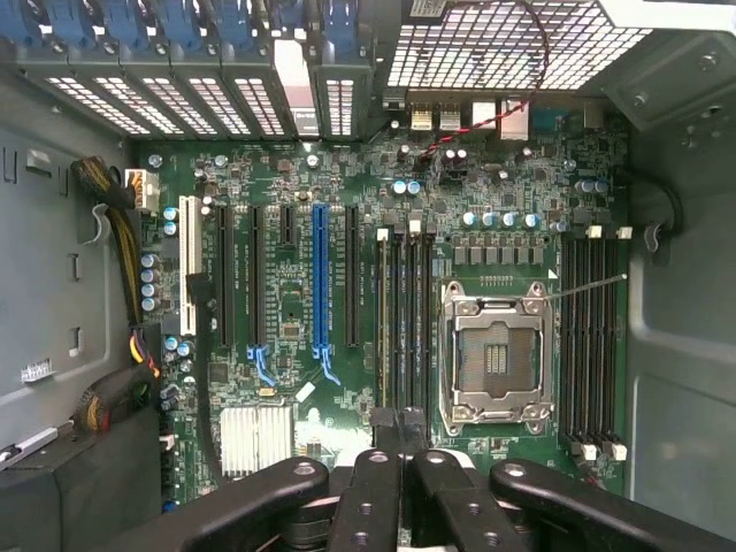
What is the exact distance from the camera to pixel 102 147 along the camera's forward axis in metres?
0.258

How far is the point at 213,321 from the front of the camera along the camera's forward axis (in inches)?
11.53

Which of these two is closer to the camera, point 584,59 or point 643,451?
point 584,59

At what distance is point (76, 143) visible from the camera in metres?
0.232

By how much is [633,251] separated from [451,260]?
0.126 metres

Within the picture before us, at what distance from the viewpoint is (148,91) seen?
8.21 inches

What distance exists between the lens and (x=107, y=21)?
0.549 feet

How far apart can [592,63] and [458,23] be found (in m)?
0.084

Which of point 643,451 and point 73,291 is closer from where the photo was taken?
point 73,291

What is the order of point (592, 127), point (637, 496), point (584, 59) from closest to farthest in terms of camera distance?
point (584, 59)
point (592, 127)
point (637, 496)

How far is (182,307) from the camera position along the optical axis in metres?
0.278

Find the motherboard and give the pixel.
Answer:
(380, 230)

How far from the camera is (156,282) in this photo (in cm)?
28.9

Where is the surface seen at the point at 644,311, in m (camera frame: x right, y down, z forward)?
(0.184, 0.019, 0.298)

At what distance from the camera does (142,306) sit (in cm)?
28.4

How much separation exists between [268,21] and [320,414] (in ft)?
0.740

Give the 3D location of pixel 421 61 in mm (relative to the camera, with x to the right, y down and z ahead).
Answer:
(28, -111, 227)

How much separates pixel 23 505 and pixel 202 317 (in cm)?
13.3
